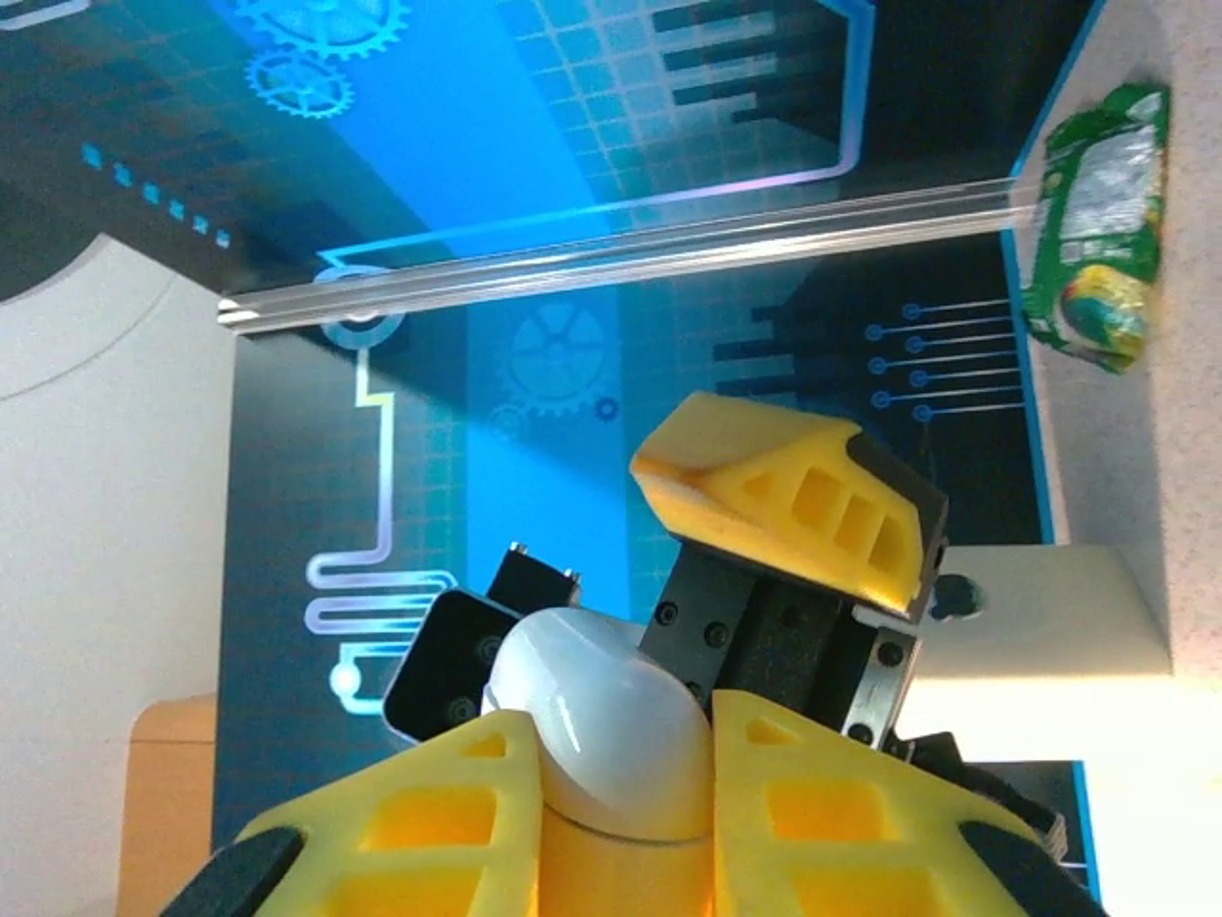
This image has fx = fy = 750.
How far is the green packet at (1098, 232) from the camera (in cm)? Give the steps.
Physical size: about 16.1 cm
Opposite edges: (1080, 357), (1119, 88)
Size in the image = sqrt((1119 - 1080)^2 + (357 - 88)^2) = 272 px
Depth = focal length * physical size / size in the image = 750 * 16.1 / 272 = 44.4 cm
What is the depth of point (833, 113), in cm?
65.1
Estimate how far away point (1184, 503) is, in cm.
42.9
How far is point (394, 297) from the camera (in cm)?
93.5
